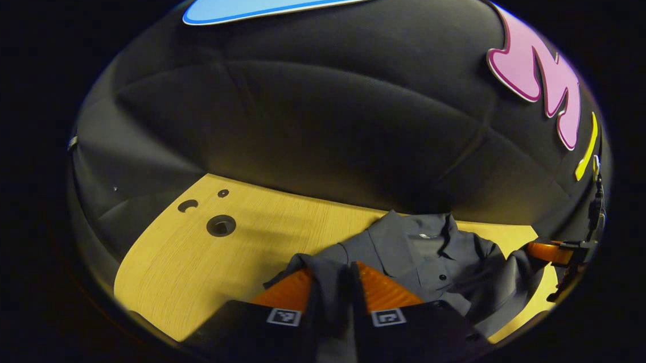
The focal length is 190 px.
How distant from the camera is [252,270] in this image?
0.674ft

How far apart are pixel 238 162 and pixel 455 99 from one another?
13.04 inches

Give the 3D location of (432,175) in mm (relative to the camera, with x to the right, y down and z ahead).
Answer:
(158, -10, 231)

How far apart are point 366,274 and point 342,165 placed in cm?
17.1

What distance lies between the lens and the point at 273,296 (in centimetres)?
8.1

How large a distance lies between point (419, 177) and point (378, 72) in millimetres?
175

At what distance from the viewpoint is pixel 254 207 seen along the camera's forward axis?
0.31 metres

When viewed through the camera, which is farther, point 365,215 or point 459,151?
point 365,215

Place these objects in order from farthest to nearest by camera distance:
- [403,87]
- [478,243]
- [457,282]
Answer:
[478,243] > [457,282] > [403,87]

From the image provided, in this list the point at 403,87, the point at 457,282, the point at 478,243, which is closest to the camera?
the point at 403,87

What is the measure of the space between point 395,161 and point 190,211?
0.36 meters

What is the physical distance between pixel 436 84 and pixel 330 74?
11.0cm

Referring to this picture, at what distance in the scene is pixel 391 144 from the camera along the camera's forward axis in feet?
0.68

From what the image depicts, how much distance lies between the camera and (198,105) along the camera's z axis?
0.20 m

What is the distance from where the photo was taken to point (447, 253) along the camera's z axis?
224 mm

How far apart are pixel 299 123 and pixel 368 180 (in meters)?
0.14

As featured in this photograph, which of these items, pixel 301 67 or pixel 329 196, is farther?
pixel 329 196

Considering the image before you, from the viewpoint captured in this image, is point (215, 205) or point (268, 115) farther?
point (215, 205)

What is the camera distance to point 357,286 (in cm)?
9.5

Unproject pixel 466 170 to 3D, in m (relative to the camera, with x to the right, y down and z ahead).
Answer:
(0.209, -0.019, 0.207)

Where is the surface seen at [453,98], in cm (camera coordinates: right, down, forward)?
(13.7, -10.4, 13.9)

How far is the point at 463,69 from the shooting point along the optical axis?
108 millimetres

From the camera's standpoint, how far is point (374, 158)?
23.0 centimetres
